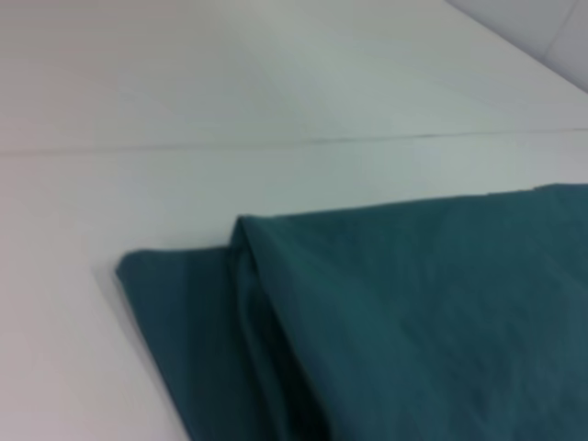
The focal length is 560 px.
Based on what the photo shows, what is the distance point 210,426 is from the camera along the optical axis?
251mm

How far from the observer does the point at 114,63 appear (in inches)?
19.53

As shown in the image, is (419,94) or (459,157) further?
(419,94)

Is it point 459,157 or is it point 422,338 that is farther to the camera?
point 459,157

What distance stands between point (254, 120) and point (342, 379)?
0.957 feet

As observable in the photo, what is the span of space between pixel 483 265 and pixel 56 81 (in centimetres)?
35.0

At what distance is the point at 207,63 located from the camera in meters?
0.555

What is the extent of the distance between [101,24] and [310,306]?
41.0cm

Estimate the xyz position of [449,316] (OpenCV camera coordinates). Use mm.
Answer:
(94, 54, 329)

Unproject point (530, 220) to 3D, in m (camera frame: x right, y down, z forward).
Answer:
(0.192, -0.003, 0.448)

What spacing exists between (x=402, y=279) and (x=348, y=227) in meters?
0.049

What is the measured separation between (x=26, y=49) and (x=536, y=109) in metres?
0.626

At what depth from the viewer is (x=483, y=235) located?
1.333ft

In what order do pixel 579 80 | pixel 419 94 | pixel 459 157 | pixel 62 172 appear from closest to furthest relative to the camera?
1. pixel 62 172
2. pixel 459 157
3. pixel 419 94
4. pixel 579 80

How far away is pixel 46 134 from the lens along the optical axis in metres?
0.388

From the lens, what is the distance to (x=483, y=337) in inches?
12.69

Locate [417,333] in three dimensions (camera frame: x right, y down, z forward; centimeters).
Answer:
(7.1, 6.0, 30.9)

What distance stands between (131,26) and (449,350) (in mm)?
448

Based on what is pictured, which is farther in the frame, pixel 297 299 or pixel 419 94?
pixel 419 94

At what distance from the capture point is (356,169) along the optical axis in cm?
48.4

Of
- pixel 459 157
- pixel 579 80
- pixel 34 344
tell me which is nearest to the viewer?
pixel 34 344

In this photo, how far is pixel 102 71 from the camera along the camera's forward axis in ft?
1.573

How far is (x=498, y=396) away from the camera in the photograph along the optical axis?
293mm
